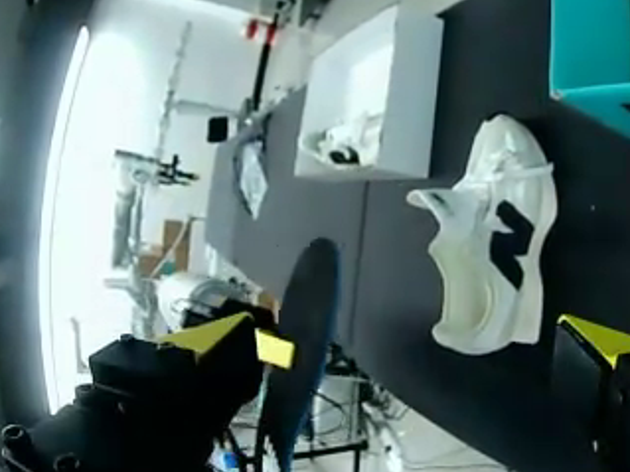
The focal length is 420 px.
Estimate the distance that separates point <605, 155> and point <198, 129>. Use m. A rough figure will do.

4.9 metres

If I'm looking through this camera, how far away is point <198, 129> in m? A rough figure will do.

4.8 metres

What depth would a depth sensor at the camera report for the shoe at pixel <488, 251> in m? A rough figure will do.

0.4 metres

